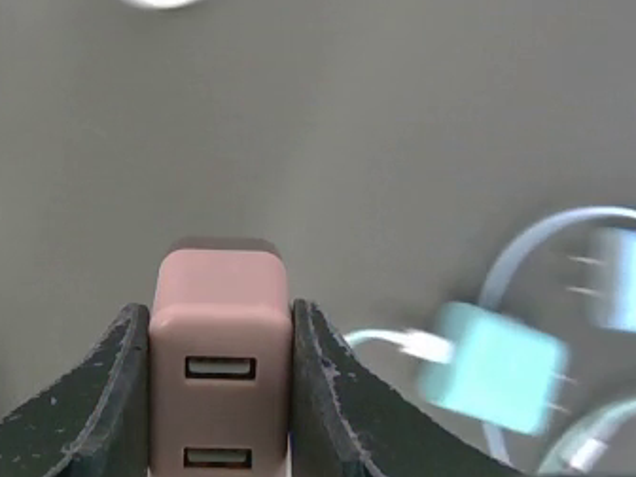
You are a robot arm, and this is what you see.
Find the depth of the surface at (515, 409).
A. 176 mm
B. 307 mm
B

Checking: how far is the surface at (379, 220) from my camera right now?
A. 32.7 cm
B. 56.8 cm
A

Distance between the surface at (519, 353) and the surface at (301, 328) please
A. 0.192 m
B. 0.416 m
A

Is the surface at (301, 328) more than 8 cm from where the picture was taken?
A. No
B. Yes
B

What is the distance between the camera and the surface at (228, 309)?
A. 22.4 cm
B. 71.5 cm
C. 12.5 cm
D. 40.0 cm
C

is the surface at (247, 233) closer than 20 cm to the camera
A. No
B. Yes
A

